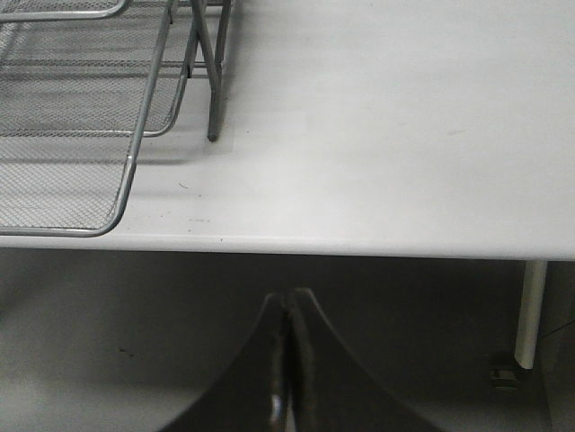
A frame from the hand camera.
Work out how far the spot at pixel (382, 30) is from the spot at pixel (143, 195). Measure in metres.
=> About 0.328 metres.
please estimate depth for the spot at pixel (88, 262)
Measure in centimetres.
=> About 115.0 centimetres.
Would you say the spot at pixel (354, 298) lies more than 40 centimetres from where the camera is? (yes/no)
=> Yes.
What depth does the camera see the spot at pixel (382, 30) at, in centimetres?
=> About 51.6 centimetres.
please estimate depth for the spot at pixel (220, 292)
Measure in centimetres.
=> About 108.6 centimetres.
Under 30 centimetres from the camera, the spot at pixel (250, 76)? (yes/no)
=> No.
